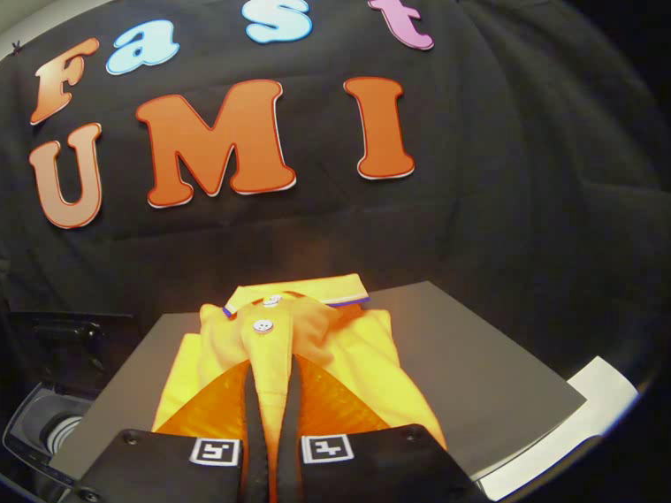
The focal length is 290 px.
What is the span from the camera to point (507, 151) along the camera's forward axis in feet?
2.74

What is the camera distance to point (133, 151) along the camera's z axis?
58.8 centimetres

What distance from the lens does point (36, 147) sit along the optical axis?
48.8cm

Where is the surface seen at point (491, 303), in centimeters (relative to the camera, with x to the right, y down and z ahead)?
(58.8, 21.7, 94.9)

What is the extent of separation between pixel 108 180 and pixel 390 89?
86.0 cm

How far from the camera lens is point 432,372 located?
23.2 centimetres

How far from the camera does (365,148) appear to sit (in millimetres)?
736

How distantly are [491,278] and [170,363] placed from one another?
1.00 m

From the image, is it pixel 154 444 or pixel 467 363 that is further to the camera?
pixel 467 363

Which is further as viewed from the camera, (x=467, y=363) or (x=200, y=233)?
(x=200, y=233)

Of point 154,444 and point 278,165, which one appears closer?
point 154,444

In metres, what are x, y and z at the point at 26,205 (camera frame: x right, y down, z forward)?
(-1.007, -0.176, 0.528)

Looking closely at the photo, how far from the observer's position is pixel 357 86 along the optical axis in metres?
0.69

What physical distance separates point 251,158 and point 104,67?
63.9cm

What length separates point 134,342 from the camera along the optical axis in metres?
0.39

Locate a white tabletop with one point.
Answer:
[592,411]

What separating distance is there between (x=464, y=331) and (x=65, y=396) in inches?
31.25

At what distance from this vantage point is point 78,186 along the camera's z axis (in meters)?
0.57
